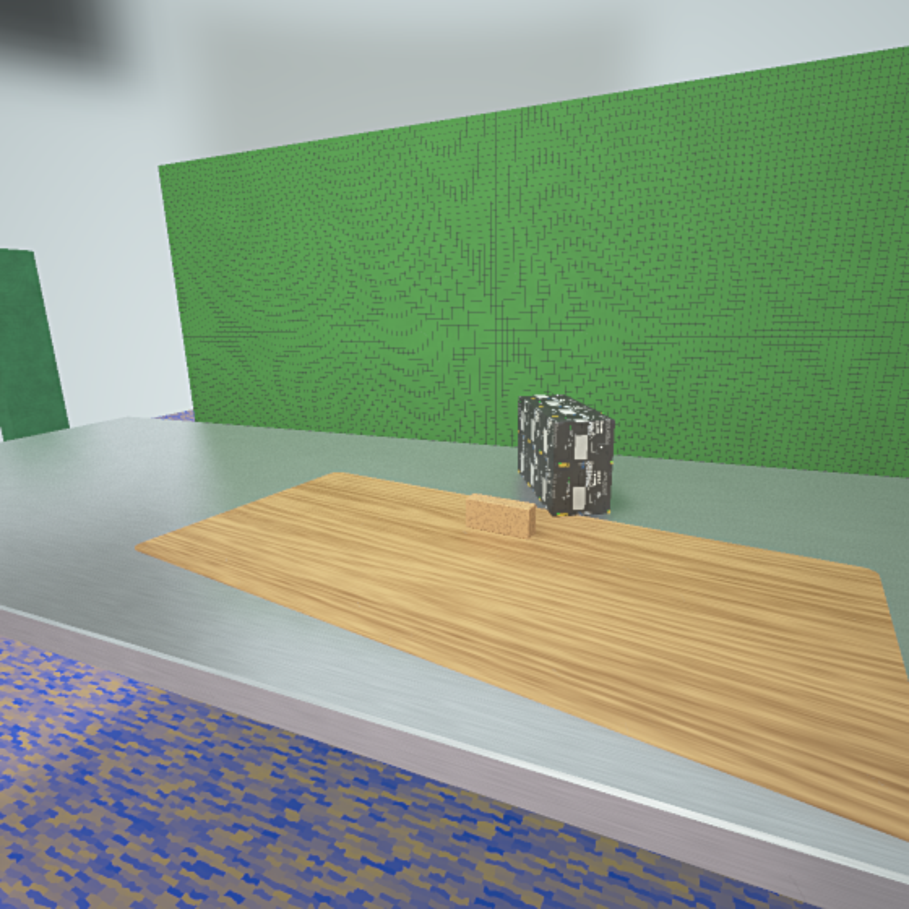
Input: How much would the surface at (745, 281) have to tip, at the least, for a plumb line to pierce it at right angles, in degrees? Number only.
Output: 90
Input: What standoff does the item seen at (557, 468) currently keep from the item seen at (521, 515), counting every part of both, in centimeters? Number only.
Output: 5
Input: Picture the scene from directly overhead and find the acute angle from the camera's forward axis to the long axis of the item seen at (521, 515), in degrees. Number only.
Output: 59
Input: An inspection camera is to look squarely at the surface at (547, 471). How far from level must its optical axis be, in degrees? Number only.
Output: 0
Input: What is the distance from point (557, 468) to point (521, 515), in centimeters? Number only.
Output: 7
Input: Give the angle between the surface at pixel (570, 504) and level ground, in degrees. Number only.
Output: 90
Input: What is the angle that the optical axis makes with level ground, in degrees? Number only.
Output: 15
